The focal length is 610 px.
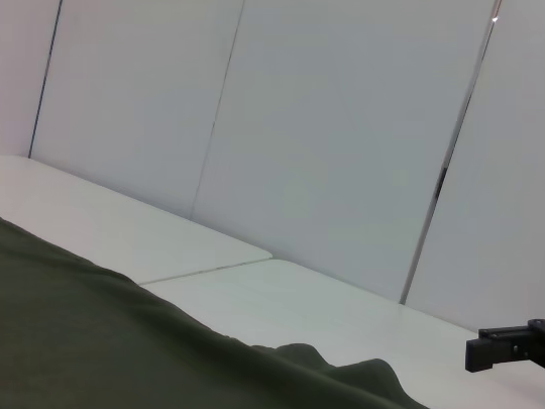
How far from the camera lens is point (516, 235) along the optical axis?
770mm

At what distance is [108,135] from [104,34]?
169 mm

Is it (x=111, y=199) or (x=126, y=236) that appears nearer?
(x=126, y=236)

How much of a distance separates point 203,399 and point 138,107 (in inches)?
27.01

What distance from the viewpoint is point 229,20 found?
36.61 inches

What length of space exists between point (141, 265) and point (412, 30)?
45.7 centimetres

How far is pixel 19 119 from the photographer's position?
3.523 ft

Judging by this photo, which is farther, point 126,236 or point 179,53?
point 179,53

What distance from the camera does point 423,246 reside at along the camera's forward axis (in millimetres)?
822

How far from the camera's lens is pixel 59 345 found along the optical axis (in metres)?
0.447

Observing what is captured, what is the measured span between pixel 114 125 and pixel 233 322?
56.6cm

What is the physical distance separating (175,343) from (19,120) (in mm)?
730

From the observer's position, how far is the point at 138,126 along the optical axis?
1.021m

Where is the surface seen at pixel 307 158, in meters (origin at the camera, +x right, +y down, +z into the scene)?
(0.050, -0.067, 0.887)

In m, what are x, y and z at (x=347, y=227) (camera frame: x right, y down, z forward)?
(0.106, 0.033, 0.866)

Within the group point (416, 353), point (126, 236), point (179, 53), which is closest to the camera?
point (416, 353)

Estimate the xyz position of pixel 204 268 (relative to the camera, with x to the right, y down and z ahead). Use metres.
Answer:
(-0.083, 0.077, 0.745)

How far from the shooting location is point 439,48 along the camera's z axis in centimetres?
79.5

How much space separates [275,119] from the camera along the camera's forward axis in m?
0.906

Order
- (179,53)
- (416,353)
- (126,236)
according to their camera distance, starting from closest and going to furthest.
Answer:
(416,353)
(126,236)
(179,53)

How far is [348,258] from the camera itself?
869 mm

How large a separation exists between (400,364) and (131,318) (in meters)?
0.262

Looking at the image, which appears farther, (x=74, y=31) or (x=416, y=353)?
(x=74, y=31)
